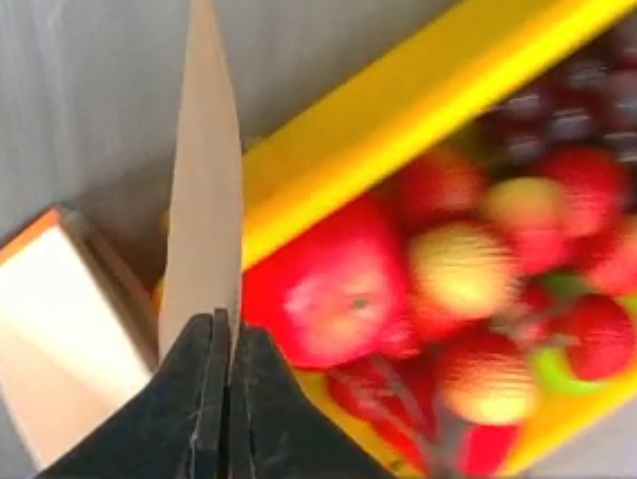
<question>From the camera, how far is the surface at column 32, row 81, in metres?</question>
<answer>About 0.299 m.</answer>
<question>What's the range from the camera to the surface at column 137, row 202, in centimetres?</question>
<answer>About 34.8 cm.</answer>
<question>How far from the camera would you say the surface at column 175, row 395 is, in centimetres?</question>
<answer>About 10.5 cm.</answer>
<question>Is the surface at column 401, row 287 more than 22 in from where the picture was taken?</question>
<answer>No.</answer>
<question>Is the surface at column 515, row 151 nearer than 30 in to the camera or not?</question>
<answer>Yes.</answer>
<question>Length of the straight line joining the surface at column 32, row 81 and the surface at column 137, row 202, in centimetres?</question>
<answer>About 6.9 cm.</answer>
